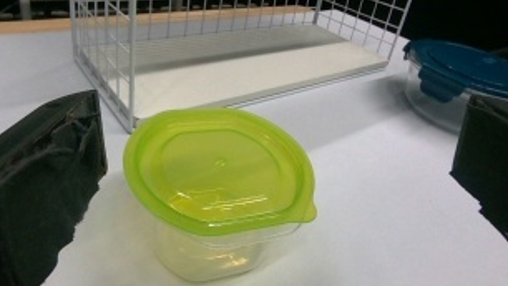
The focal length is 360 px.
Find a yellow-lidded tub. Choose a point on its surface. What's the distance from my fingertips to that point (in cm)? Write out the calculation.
Where the fingertips would meet: at (276, 117), depth ≈ 11.4 cm
Yellow-lidded tub: at (218, 188), depth ≈ 18.9 cm
Forward = object depth - fingertip depth = 18.9 - 11.4 = 7.5 cm
Right of the fingertips ≈ -2.4 cm
Down from the fingertips ≈ 4.2 cm
Distance = √(forward² + right² + down²) = √(7.5² + (-2.4)² + 4.2²) = 8.9 cm
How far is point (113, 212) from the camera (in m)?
0.235
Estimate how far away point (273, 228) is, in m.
0.169
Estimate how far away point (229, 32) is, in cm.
52.6
